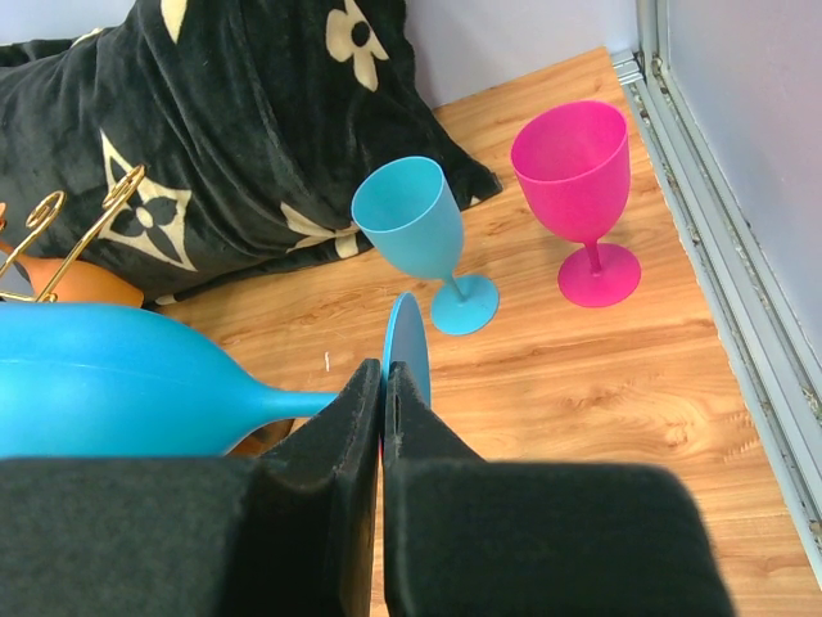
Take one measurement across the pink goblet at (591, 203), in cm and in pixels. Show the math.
True span ≈ 6.8 cm
Opposite edges: (531, 209), (626, 200)
Span in pixels = √((626 − 531)² + (209 − 200)²) = 95 px
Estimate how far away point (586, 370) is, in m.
0.430
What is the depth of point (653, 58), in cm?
64.9
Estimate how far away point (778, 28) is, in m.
0.343
